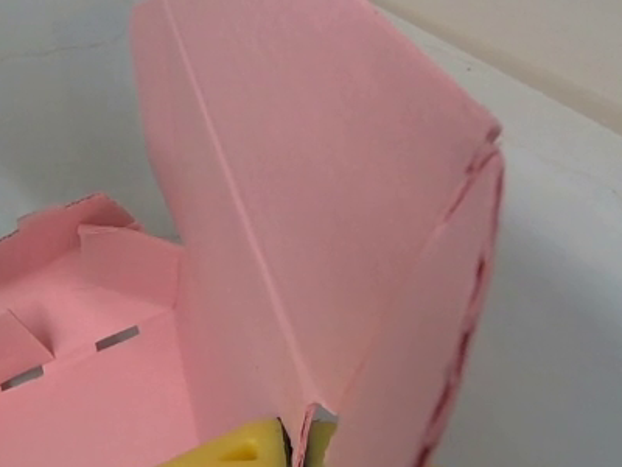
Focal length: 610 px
Query: Depth-wise, which is further back, point (534, 234) or point (132, 414)?
Result: point (534, 234)
Query: How far back from the lens is point (535, 58)?
Result: 460 millimetres
Query: does point (610, 327) sit further than 500 millimetres away from the lens
(Y/N)
Result: N
Query: Depth estimate for point (555, 256), please.
Result: 350 millimetres
Query: Which sits in front relative to the camera, point (330, 108) or point (605, 172)?
Result: point (330, 108)
Query: What distance is there between point (132, 414) and point (610, 327)?
Result: 240 millimetres
